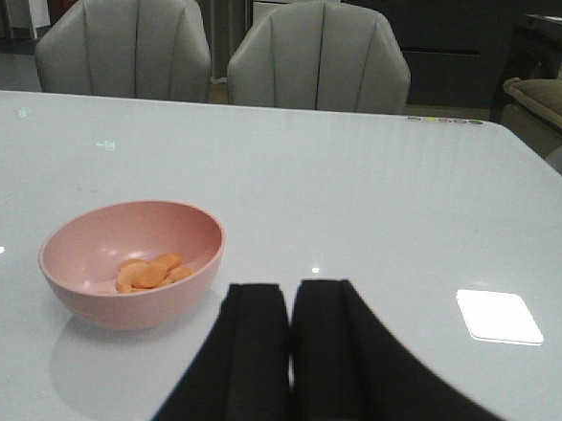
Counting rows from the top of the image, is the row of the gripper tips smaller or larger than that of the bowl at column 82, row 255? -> larger
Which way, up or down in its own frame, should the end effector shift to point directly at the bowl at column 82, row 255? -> down
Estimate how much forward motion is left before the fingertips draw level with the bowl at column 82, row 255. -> 22.9 centimeters
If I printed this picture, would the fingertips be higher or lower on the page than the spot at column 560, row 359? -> higher
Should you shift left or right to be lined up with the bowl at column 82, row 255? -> left
